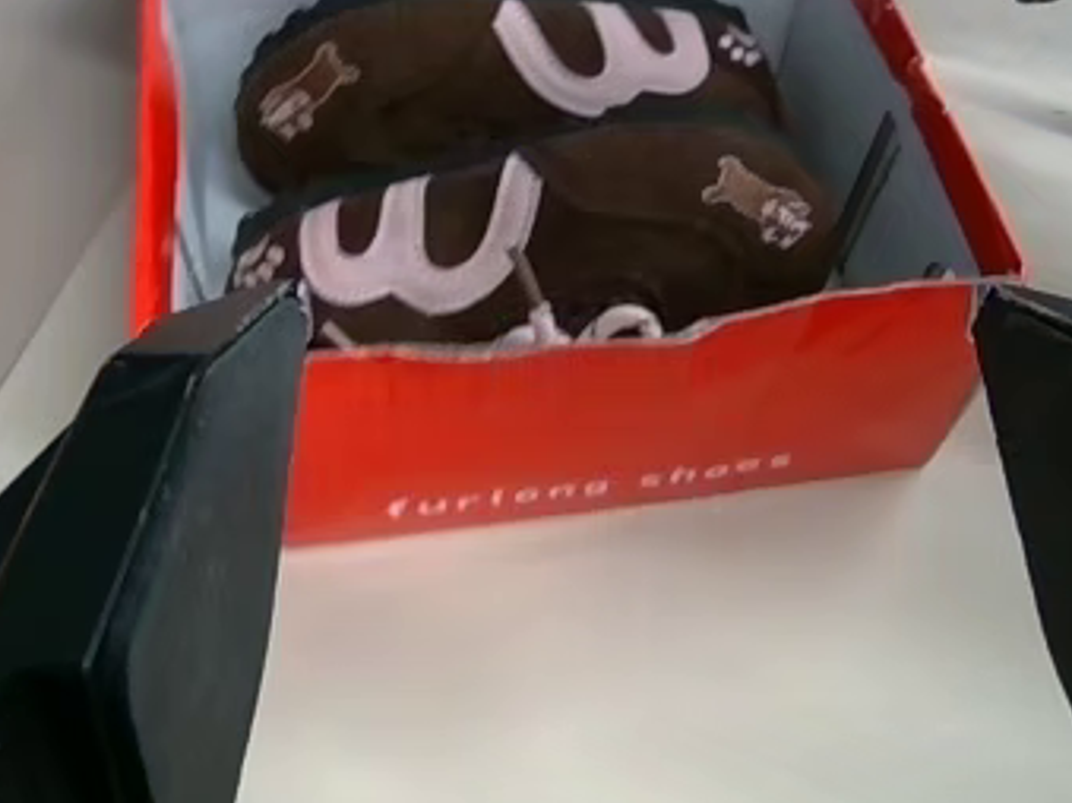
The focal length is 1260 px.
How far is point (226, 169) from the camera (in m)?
0.377
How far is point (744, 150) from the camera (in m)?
0.317
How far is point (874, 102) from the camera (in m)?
0.349
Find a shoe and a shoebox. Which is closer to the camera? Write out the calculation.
Shoe: pixel (418, 71), depth ~ 35.0 cm
Shoebox: pixel (845, 380), depth ~ 29.4 cm
Compare the depths: 29.4 < 35.0
Answer: shoebox
